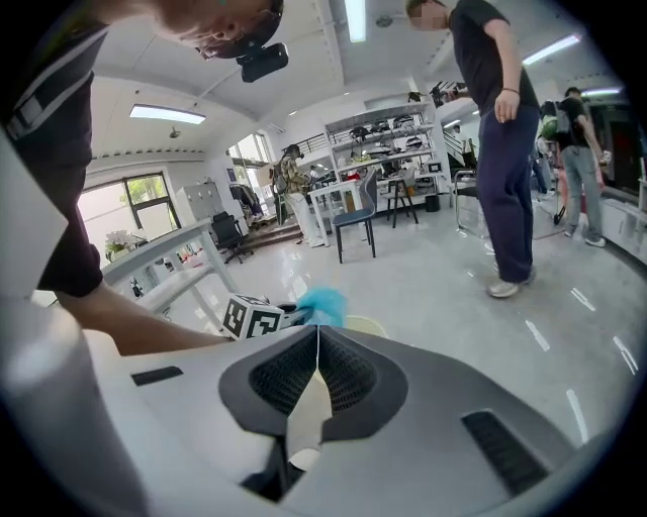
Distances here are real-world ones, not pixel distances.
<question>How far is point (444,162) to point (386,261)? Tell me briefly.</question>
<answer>Looks like 2.41 m.</answer>
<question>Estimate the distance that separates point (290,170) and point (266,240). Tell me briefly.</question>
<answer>Somewhere around 1.84 m.</answer>
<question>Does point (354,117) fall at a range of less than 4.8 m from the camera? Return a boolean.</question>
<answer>true</answer>
